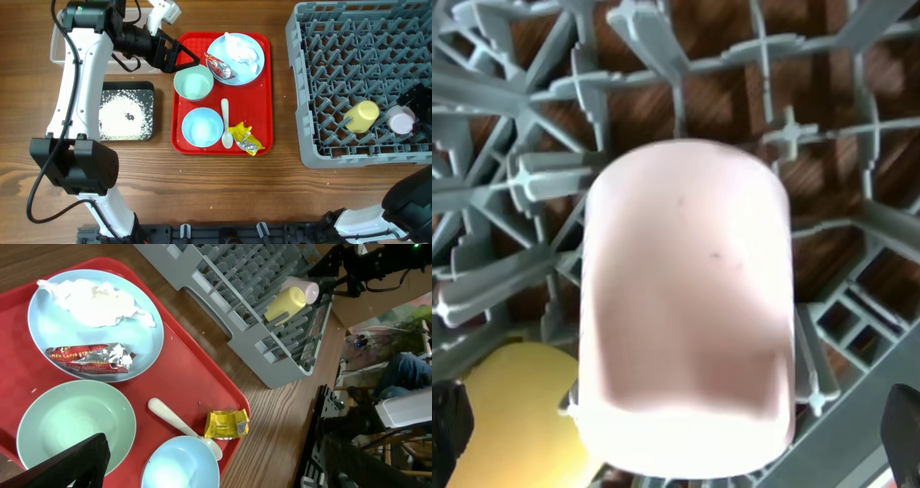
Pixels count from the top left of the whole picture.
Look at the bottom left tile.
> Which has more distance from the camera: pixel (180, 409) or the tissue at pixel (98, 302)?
Pixel (180, 409)
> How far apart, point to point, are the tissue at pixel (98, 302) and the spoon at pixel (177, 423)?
22.0cm
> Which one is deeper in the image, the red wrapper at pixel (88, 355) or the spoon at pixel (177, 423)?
The spoon
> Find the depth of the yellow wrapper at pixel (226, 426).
38.5cm
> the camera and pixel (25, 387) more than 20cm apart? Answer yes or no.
Yes
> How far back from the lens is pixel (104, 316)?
32.2cm
